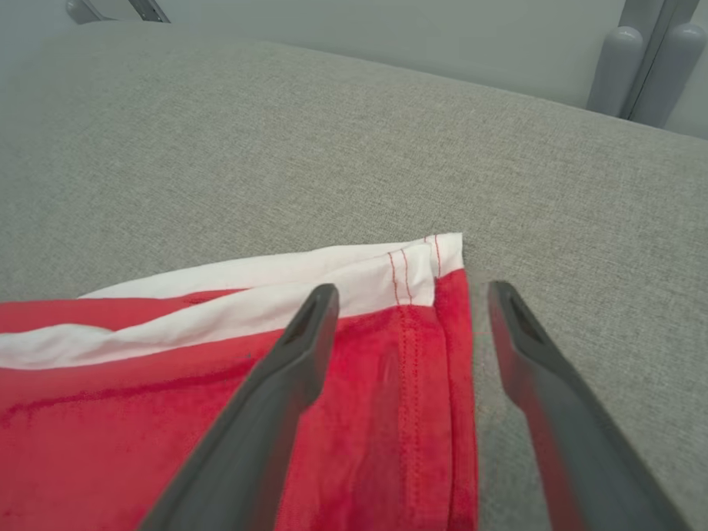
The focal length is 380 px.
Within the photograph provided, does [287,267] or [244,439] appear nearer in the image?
[244,439]

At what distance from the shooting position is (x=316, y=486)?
14.4 cm

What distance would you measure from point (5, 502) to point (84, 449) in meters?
0.041

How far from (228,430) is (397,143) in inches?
7.46

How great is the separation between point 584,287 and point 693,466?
76 millimetres

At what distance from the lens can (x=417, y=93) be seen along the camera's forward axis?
23.8cm

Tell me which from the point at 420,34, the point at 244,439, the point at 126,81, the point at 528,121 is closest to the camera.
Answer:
the point at 244,439

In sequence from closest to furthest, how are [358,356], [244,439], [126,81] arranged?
1. [244,439]
2. [358,356]
3. [126,81]

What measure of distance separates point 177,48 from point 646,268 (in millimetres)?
364

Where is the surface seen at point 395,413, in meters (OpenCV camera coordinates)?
(0.016, 0.058, 0.147)

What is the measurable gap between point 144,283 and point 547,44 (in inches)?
18.73

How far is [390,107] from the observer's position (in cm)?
23.6

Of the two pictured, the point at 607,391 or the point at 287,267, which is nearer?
the point at 607,391

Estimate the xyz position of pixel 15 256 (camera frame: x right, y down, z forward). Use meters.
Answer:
(-0.206, -0.006, 0.248)

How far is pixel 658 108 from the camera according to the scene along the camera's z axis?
39.8 centimetres

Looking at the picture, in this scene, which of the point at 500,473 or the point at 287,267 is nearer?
the point at 500,473

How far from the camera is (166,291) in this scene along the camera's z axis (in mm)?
202

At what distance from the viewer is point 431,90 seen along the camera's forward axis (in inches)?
9.31

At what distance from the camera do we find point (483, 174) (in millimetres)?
198

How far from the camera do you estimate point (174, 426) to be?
0.168m

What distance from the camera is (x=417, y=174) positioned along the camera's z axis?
8.09 inches

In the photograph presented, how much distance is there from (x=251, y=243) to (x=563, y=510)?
180 mm

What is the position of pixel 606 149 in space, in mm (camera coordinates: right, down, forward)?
(138, -64, 191)
